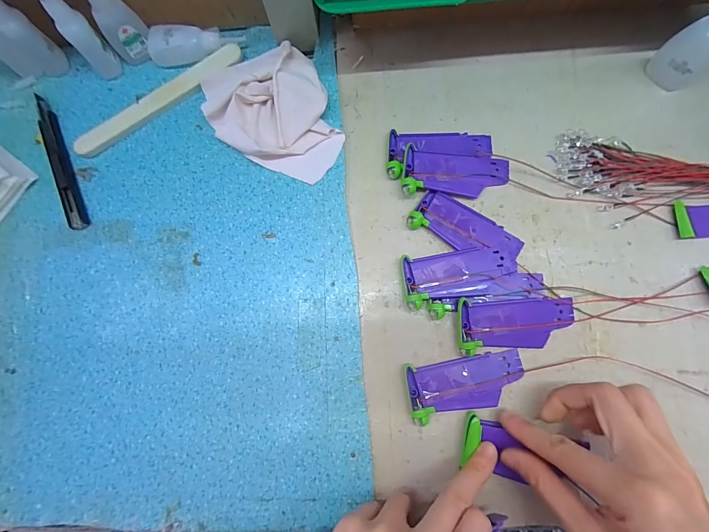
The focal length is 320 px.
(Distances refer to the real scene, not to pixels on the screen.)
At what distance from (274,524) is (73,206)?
0.316 metres

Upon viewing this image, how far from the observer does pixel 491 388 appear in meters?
0.245

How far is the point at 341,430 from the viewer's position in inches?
9.78

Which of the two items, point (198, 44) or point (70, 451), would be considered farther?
point (198, 44)

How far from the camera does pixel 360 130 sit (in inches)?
11.50

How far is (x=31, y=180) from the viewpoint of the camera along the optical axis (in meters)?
0.295

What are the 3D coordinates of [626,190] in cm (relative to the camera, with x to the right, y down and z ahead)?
(22.2, -6.2, 26.3)

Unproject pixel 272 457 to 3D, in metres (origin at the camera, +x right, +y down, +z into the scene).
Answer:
(-0.062, 0.146, 0.245)

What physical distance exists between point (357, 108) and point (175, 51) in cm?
17.8

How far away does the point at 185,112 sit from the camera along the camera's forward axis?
0.995 feet

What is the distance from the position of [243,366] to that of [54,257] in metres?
0.199

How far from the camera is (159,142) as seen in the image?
0.301 meters

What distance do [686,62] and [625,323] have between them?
0.700 ft

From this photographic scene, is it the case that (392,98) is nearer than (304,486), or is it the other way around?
(304,486)

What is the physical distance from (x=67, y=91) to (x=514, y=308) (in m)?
0.457

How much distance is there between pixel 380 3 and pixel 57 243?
33.7 centimetres

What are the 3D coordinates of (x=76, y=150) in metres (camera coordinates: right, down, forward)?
(-0.255, -0.106, 0.296)

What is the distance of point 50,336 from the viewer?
274mm

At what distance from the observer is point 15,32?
27.8 centimetres

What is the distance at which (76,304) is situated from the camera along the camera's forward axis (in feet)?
0.911

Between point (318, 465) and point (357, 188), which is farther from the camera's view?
point (357, 188)
